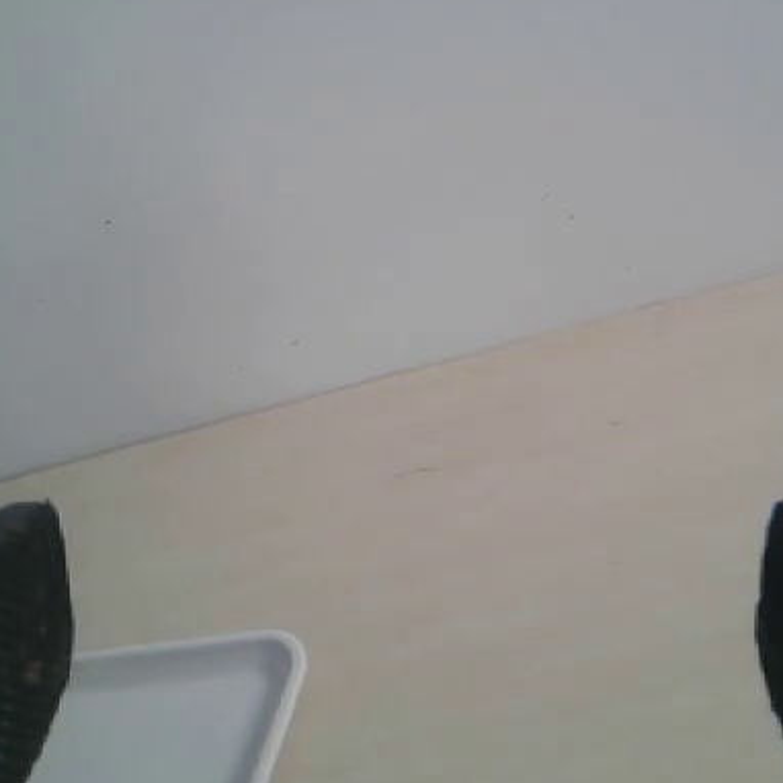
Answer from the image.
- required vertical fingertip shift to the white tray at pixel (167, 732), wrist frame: Down by 26.6 cm.
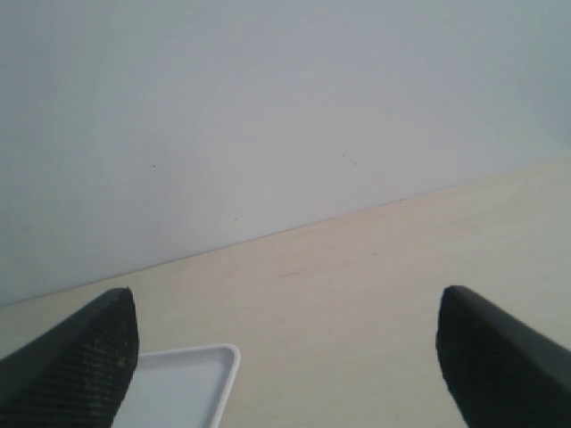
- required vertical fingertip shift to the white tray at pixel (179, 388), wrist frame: Down by 26.6 cm.
